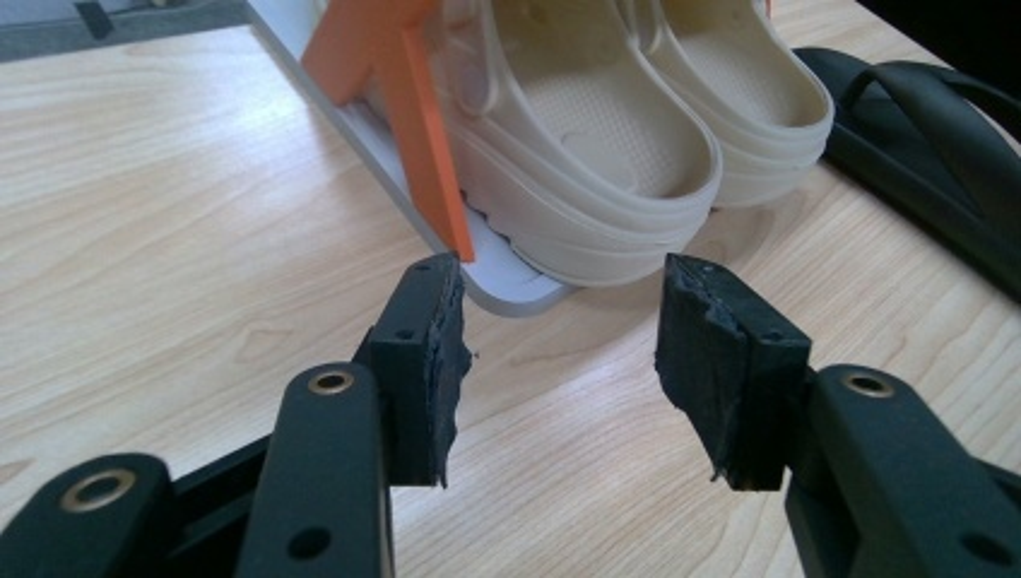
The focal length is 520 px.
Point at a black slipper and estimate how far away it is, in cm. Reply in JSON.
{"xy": [913, 140], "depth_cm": 33.2}
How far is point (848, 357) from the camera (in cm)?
25.3
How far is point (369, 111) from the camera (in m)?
0.257
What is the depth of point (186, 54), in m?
0.270
